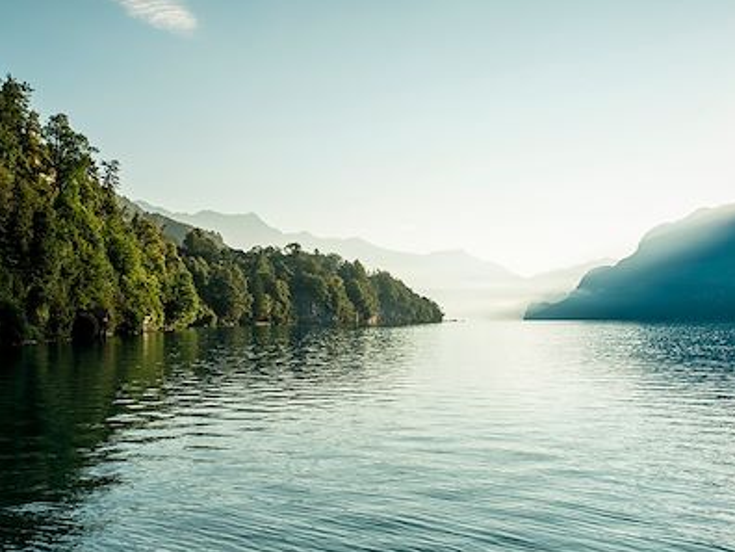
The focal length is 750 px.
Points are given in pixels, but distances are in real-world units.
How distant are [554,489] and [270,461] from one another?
10.5 meters

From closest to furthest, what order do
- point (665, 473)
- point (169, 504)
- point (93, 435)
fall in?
point (169, 504) → point (665, 473) → point (93, 435)

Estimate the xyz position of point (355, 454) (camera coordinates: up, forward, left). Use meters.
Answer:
(-7.17, 30.64, 0.49)

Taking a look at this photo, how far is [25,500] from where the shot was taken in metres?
22.3

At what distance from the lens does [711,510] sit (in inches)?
891

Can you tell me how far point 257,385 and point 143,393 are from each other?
9.68 m

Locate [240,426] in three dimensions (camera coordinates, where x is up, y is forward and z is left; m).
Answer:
(-7.35, 37.22, 6.24)

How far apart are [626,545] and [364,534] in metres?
6.48

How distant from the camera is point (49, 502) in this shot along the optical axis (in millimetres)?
22186

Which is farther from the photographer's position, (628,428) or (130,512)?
(628,428)

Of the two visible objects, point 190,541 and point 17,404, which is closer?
point 190,541

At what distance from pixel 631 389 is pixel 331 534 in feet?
150

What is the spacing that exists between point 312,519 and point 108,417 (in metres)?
22.2

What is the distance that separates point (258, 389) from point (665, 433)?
28.9 meters

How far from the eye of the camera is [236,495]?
23515mm

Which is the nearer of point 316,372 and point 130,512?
point 130,512

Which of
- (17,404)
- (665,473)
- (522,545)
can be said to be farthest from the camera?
(17,404)

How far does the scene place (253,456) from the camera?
29887mm

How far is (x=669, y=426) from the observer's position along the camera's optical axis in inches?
1580

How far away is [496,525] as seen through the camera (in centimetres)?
2042

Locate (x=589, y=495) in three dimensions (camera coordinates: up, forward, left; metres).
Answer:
(-6.95, 24.18, -7.05)

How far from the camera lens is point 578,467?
1132 inches

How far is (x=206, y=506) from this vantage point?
872 inches
